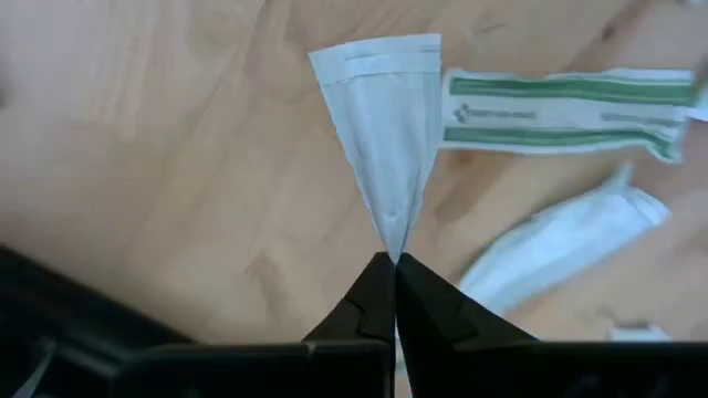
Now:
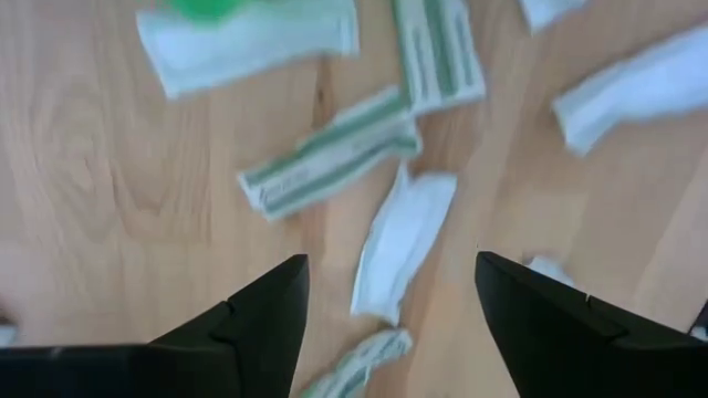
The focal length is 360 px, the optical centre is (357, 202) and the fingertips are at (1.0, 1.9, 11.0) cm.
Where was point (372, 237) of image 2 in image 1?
[531, 227]
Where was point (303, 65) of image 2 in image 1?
out of view
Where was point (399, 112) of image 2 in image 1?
[677, 106]
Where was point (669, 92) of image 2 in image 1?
out of view
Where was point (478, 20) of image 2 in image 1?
out of view
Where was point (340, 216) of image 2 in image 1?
[515, 182]
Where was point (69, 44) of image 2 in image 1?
out of view
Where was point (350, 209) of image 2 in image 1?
[533, 180]
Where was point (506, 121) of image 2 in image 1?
out of view
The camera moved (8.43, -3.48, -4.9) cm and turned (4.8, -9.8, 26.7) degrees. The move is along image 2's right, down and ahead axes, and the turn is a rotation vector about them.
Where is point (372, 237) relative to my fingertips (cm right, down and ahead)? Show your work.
Same point in image 1: (531, 227)
Lens distortion: small
Corrected for the turn = (531, 227) rotated by (-4.8, 9.8, -26.7) degrees = (611, 156)
Shift in x = 611 − 372 = 239 px
Pixels from centre = 611 − 357 = 254 px
Depth = (focal length × move right − pixels from centre × move ahead) ÷ shift = (360 × 8.43 − 254 × (-4.9)) ÷ 239 = (3034.8 − (-1244.6)) ÷ 239 = 4279.4 ÷ 239 = 17.9 cm
Right of the camera = (x − centre x) × depth ÷ focal length = (372 − 357) × 17.9 ÷ 360 = 0.7 cm
Down from the camera = (y − centre y) × depth ÷ focal length = (237 − 202) × 17.9 ÷ 360 = 1.7 cm
From the fingertips = (right, down, depth) − fingertips = (0.7, 1.7, 17.9) − (1.0, 1.9, 11.0) = (-0.3, -0.2, 6.9) cm
If I closed now, would that point be between the fingertips? no
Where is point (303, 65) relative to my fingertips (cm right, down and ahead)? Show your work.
Same point in image 1: out of view, so can't triangulate
Estimated depth ≈ 14.8 cm
Right of the camera = (x − centre x) × depth ÷ focal length = (303 − 357) × 14.8 ÷ 360 = -2.2 cm
Down from the camera = (y − centre y) × depth ÷ focal length = (65 − 202) × 14.8 ÷ 360 = -5.6 cm
From the fingertips = (right, down, depth) − fingertips = (-2.2, -5.6, 14.8) − (1.0, 1.9, 11.0) = (-3.2, -7.5, 3.8) cm
If I closed now, would that point be between the fingertips? no
